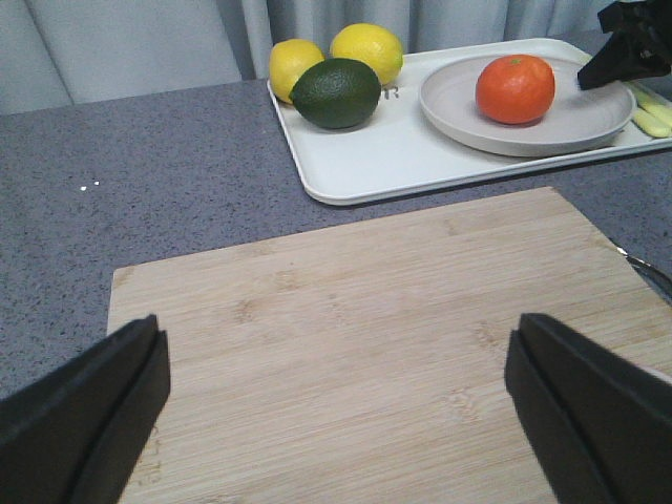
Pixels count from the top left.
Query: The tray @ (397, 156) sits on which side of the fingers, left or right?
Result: right
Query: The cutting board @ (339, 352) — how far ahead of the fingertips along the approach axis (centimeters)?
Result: 14.5
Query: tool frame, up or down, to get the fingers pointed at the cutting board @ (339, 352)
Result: down
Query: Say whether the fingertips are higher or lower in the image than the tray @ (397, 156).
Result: lower
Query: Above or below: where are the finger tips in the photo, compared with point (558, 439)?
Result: above
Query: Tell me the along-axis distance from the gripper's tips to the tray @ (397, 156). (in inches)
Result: 13.9
